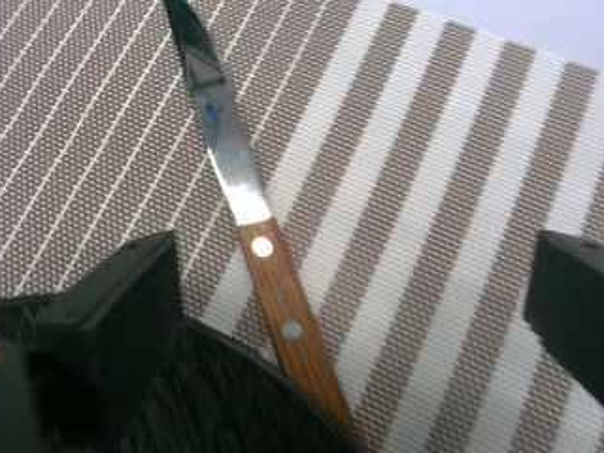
* **range to the knife at (x=240, y=185):** 14.1cm.
* **depth reading for the striped brown placemat at (x=482, y=161):** 13.8cm.
* **deeper of the spot at pixel (x=6, y=102) and the black textured plate at (x=199, y=404):** The spot at pixel (x=6, y=102).
* **proximity winner the spot at pixel (x=529, y=369) vs the spot at pixel (x=127, y=70):** The spot at pixel (x=529, y=369).
* **the black textured plate at (x=199, y=404) → the spot at pixel (x=312, y=404) length:** 3.1cm.
